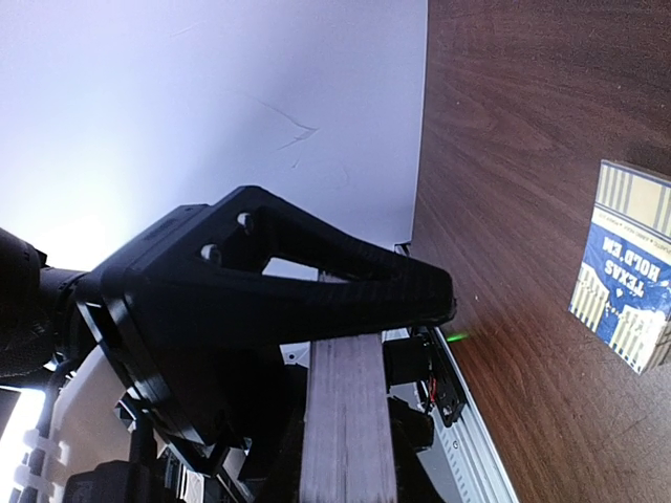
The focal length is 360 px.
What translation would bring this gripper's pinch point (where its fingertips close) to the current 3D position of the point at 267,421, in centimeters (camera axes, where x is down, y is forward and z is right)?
(1.4, 3.6, -3.1)

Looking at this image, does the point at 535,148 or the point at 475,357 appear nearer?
the point at 535,148

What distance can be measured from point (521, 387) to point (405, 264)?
236mm

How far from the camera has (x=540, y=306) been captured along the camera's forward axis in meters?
0.24

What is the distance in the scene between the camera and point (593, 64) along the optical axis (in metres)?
0.15

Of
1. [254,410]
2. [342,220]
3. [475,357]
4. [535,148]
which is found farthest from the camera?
[342,220]

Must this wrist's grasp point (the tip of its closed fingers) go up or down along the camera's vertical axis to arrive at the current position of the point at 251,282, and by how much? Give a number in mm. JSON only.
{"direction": "up", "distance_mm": 47}

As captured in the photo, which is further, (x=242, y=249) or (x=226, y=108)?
(x=226, y=108)

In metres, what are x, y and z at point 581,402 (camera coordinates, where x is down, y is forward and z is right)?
(0.103, 0.185, 0.161)

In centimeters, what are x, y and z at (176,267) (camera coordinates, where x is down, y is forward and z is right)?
(0.5, 7.8, -3.9)

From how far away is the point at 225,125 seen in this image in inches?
18.62

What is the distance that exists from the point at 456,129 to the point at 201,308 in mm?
346

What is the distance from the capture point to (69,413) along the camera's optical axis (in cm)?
8.4

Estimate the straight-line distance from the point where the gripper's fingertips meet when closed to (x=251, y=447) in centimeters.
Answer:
4.9

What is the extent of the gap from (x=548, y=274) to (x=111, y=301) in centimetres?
25.6

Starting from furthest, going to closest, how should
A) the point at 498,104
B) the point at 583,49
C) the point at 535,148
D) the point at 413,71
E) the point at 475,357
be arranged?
1. the point at 413,71
2. the point at 475,357
3. the point at 498,104
4. the point at 535,148
5. the point at 583,49

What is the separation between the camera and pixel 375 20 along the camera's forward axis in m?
0.40

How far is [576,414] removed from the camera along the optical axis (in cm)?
18.9

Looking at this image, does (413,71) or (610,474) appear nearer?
(610,474)

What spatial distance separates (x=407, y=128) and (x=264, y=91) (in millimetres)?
209

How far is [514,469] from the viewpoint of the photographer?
25.7 cm

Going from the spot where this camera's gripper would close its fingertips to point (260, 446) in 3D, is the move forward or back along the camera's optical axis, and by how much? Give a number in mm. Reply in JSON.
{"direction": "forward", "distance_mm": 26}

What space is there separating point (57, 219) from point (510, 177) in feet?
2.31

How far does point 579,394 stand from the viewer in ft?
0.62

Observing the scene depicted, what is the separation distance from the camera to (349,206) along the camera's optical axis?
0.57m

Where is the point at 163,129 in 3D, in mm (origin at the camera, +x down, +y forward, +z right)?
(-176, 461, -263)

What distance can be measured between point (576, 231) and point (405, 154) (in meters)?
0.35
